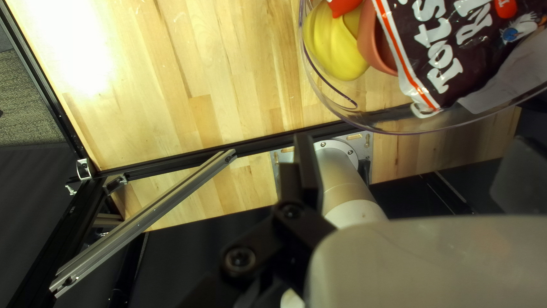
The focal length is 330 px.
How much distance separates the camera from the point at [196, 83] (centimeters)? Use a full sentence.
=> The estimated depth of the point at [196, 83] from the camera is 50.1 cm.
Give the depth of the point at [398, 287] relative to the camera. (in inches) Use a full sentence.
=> Along the camera's viewing axis, the point at [398, 287] is 2.6 in out.
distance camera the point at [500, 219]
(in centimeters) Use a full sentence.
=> The range from the camera to the point at [500, 219] is 8.0 cm.
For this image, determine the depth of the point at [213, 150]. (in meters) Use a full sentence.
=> The camera sees the point at [213, 150] at a depth of 0.560 m.
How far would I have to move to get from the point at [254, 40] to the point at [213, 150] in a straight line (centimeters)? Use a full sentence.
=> The vector from the point at [254, 40] to the point at [213, 150] has a length of 19.3 cm.
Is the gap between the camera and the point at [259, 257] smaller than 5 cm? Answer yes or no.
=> No.
